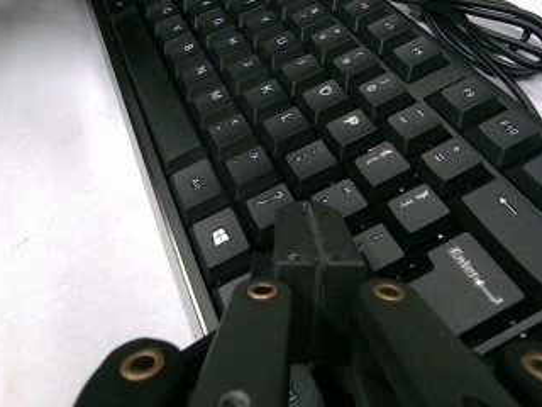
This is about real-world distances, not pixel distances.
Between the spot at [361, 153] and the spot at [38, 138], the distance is 16 cm.
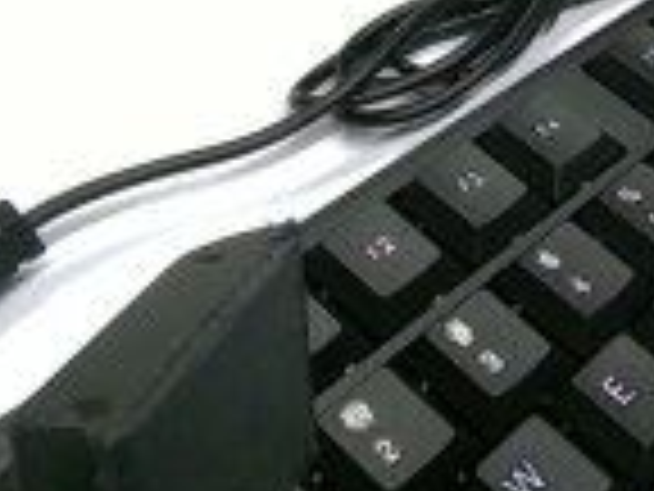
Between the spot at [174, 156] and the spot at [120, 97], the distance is 3 cm.
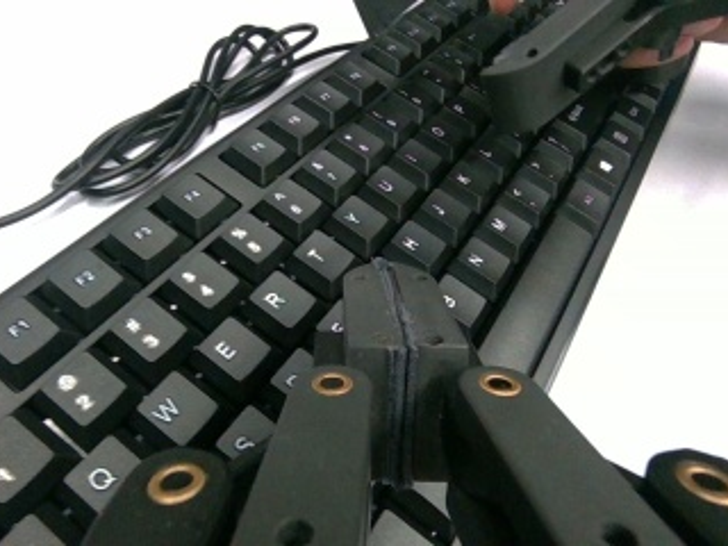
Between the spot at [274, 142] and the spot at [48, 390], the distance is 10 cm.
